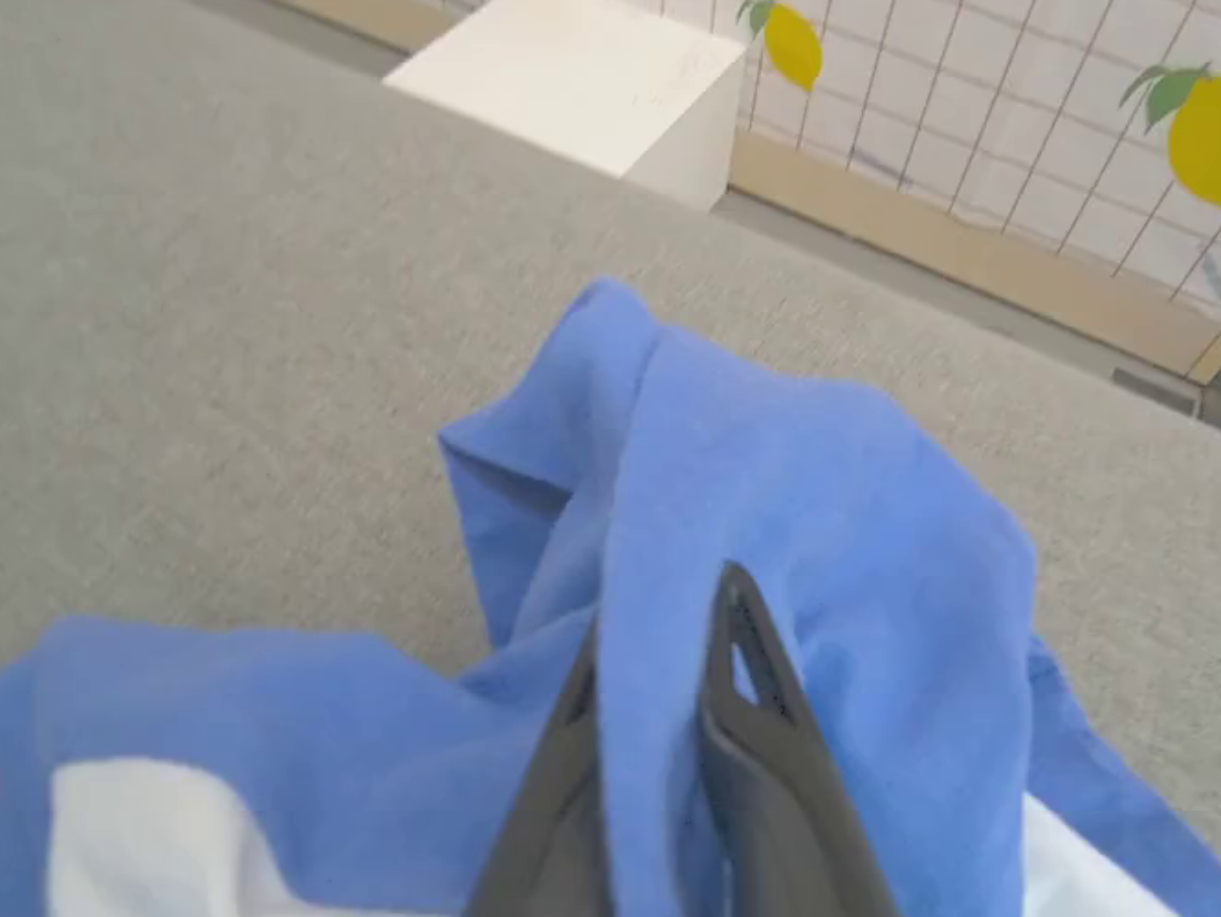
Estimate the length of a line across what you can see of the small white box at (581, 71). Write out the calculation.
Actual span ~ 25.7 cm
Opposite edges: (460, 24), (733, 131)
Span in the image = sqrt((733 - 460)**2 + (131 - 24)**2) = 293 px
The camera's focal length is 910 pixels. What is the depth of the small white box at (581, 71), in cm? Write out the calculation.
Depth = focal length * actual span / span in the image = 910 * 25.7 / 293 = 79.8 cm
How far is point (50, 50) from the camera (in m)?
0.35
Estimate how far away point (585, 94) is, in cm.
73.7
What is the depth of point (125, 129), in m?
0.32
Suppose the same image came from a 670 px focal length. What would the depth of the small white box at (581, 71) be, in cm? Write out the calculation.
Depth = focal length * actual span / span in the image = 670 * 25.7 / 293 = 58.8 cm
